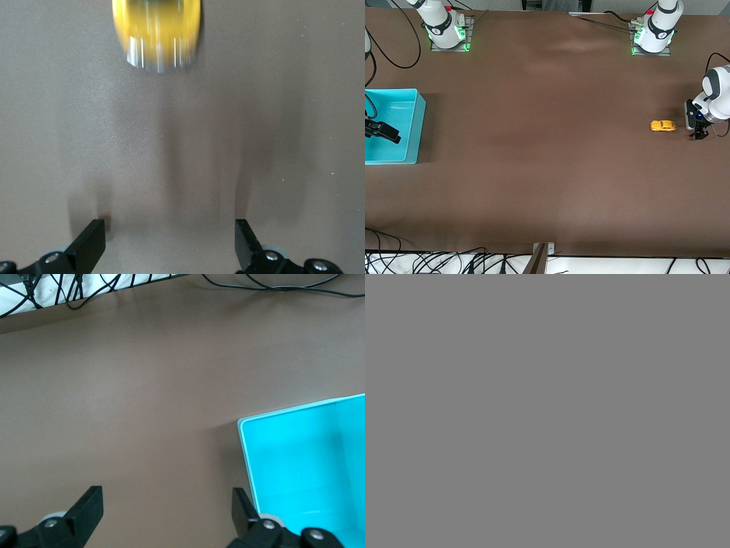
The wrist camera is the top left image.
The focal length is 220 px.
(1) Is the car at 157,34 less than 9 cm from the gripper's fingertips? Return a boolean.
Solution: False
